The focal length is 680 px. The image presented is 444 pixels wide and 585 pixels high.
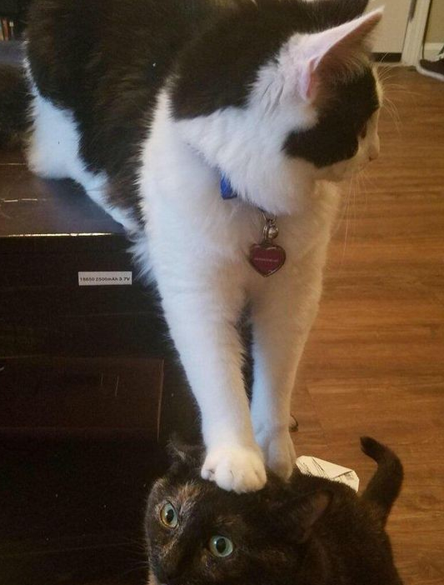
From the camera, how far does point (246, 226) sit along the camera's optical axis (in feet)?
2.73

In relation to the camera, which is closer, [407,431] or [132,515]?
[132,515]

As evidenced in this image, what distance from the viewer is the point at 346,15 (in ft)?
2.59

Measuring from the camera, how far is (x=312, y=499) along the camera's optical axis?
0.76 metres

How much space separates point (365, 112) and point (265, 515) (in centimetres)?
48

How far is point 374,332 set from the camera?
5.85 ft

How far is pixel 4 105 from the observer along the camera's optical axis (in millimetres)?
1168

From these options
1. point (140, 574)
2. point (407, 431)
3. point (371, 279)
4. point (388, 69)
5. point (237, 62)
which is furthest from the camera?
point (388, 69)

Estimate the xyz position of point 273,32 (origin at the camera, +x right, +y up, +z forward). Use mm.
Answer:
(55, 276, 732)

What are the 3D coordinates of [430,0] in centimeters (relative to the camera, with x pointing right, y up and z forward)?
(112, 157, 371)

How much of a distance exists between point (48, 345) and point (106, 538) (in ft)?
1.06

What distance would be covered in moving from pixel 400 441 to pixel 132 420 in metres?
0.60

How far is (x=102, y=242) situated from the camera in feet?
3.09

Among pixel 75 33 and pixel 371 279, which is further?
pixel 371 279

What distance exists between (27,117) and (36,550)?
716 millimetres

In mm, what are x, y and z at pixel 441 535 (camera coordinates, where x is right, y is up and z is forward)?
(411, -454, 1250)

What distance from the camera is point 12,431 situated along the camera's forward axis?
3.84 ft

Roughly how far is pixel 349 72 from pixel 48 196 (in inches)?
20.3

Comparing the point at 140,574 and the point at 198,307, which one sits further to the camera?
the point at 140,574

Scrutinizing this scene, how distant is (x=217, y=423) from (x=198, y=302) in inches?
6.0

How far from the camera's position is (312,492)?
767 mm

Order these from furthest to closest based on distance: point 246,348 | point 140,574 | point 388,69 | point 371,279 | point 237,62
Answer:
point 388,69, point 371,279, point 140,574, point 246,348, point 237,62

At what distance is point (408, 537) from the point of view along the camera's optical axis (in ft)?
4.08
